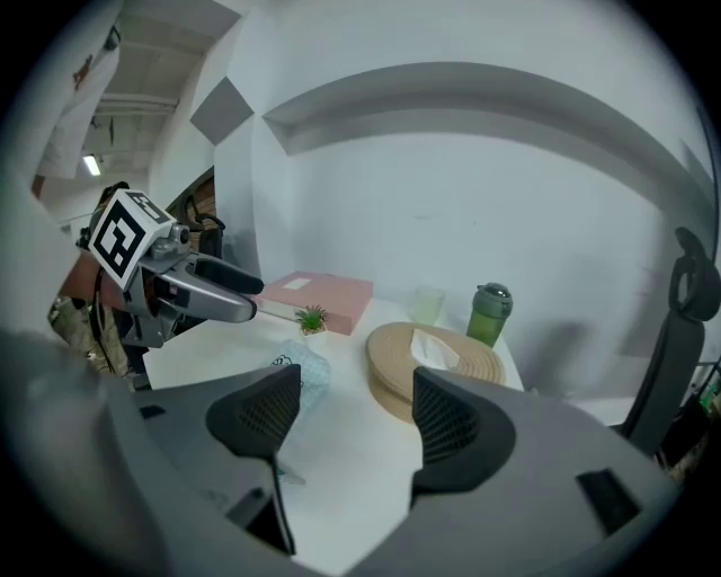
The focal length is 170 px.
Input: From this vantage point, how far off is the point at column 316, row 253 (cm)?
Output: Depth: 74.2 centimetres.
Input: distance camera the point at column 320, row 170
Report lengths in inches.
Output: About 23.6 inches from the camera.
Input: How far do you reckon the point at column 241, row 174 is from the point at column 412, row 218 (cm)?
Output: That's roughly 69.8 centimetres.
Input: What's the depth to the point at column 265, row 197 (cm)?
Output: 59.1 centimetres from the camera.
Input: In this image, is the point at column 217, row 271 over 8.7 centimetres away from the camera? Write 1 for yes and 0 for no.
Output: 1
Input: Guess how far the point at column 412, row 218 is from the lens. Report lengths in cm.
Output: That's 52.9 centimetres.
